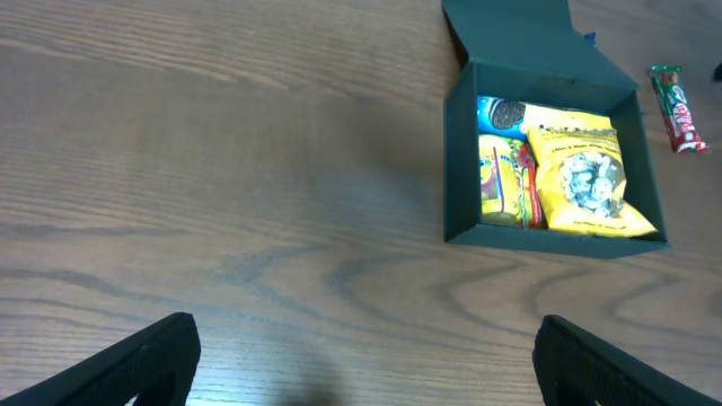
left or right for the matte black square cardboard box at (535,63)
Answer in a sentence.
Relative to my fingers, the matte black square cardboard box is on my right.
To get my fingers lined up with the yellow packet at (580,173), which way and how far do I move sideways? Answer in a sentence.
Relative to the jaws, the side-to-side position of the yellow packet at (580,173) is 9 inches right.
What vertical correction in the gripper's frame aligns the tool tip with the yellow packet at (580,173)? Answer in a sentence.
The TCP, moving up or down in the gripper's own frame to center on the yellow packet at (580,173), needs to go 3 inches down.
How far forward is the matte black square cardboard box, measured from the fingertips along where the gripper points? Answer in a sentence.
Looking down the gripper's axis, the fingertips are behind the matte black square cardboard box by 14 inches.
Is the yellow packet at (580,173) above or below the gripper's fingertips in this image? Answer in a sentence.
The yellow packet at (580,173) appears above the gripper's fingertips in the image.
